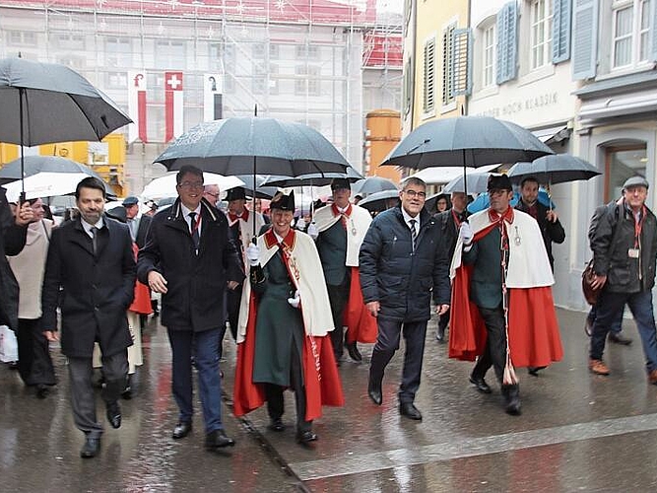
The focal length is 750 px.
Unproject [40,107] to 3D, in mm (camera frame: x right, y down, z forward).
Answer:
(-2162, -1040, 5666)

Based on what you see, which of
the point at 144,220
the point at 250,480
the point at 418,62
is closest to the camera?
the point at 250,480

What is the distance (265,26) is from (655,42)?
2480 cm

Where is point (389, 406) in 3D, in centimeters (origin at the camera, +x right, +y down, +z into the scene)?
(50, 131, 617)

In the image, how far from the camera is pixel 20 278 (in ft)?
21.7

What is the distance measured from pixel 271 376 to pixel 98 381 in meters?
2.34

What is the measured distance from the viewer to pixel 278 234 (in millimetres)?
5310

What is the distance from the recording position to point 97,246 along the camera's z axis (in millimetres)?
4984

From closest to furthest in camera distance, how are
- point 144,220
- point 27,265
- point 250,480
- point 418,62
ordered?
1. point 250,480
2. point 27,265
3. point 144,220
4. point 418,62

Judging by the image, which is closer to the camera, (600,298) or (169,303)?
(169,303)

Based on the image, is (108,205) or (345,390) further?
(108,205)

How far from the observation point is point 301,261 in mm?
5305

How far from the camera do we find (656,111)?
1017 centimetres

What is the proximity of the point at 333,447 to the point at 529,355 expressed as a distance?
193cm

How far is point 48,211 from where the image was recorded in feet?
24.1

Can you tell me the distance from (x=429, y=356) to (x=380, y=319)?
108 inches

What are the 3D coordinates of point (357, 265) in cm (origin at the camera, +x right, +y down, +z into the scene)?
(30, 20, 801)

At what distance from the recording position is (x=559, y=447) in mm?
5187

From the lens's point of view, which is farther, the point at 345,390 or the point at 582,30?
the point at 582,30

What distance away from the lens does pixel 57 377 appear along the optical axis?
284 inches

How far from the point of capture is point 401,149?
241 inches

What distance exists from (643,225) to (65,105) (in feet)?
16.7

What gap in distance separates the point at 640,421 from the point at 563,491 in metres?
1.62
